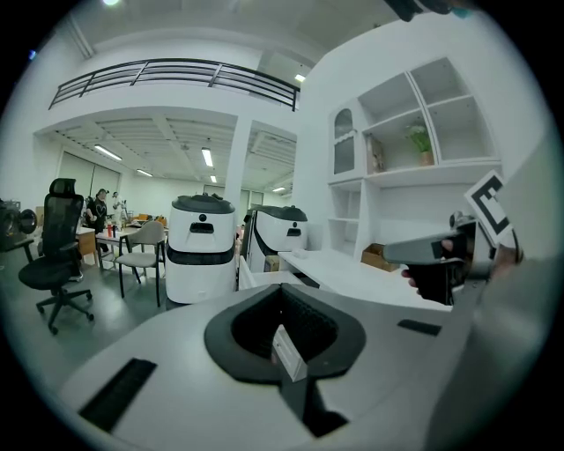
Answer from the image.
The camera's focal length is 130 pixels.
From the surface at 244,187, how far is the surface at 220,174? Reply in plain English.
approx 94cm
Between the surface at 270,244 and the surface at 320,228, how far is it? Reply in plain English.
About 55cm, straight-line.
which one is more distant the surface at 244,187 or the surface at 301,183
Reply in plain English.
The surface at 244,187 is further away.
